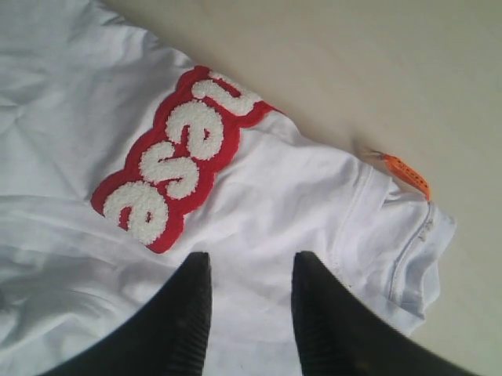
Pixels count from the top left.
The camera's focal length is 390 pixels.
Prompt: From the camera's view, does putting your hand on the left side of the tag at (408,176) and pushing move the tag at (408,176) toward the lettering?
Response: no

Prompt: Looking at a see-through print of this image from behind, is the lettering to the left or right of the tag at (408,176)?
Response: right

